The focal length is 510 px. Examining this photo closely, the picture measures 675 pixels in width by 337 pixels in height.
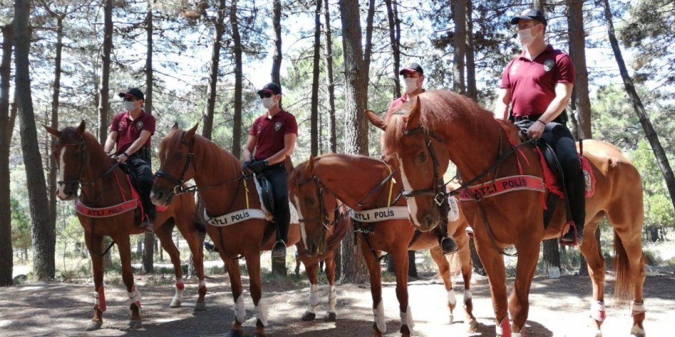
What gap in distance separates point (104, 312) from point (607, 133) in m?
24.8

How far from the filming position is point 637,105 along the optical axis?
17431 millimetres

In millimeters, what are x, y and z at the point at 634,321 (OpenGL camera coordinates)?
(3393, -1752, -5863)

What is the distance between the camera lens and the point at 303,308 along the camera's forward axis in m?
8.27

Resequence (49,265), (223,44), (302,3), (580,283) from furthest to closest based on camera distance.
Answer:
(223,44) > (302,3) > (49,265) > (580,283)

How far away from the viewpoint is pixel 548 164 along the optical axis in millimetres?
4374

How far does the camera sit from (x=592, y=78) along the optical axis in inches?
778

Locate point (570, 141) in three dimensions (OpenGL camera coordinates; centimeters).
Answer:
(204, 24, -449)

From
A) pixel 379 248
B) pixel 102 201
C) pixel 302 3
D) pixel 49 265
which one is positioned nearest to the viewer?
pixel 379 248

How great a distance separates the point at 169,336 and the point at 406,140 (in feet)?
16.0

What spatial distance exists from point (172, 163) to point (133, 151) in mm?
2003

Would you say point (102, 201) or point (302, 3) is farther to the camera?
point (302, 3)

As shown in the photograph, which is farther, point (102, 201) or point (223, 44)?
point (223, 44)

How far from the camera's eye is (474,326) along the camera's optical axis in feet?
21.3

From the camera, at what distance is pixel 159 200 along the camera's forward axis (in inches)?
233

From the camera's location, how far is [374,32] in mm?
19123

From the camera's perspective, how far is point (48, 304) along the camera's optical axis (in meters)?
9.01

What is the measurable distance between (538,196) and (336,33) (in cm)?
1720

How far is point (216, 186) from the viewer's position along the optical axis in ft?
21.2

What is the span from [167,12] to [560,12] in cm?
1309

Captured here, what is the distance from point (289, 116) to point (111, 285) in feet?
23.4

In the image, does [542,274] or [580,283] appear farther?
[542,274]

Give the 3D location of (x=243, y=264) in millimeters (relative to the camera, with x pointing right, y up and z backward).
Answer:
(-4187, -4271, -22826)
